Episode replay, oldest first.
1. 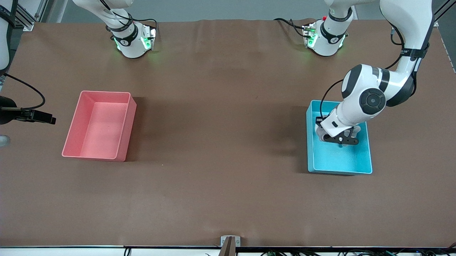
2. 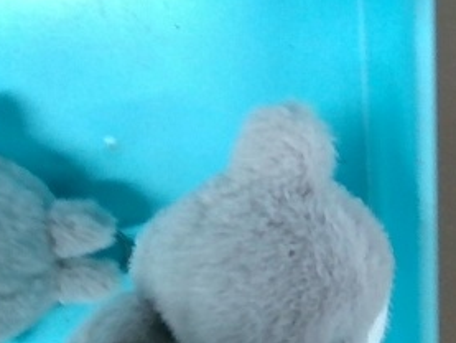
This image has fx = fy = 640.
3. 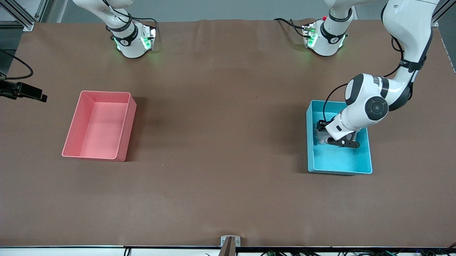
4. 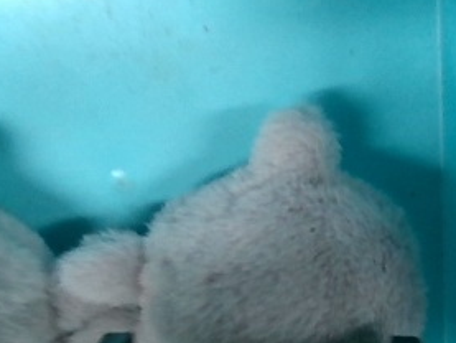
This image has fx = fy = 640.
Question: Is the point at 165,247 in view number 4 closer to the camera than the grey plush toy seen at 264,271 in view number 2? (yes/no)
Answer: No

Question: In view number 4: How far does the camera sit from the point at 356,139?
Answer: 21.3 cm

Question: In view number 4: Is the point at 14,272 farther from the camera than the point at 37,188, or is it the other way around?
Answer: The point at 37,188

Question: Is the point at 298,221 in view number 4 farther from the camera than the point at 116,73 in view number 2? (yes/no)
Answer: No

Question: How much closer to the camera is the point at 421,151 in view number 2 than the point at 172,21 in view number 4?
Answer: 4.1 cm

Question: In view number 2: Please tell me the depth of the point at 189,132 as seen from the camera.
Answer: 27.6 cm

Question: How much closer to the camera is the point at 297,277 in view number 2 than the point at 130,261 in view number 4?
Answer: 5.9 cm

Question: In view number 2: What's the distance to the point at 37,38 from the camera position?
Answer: 27.0 cm

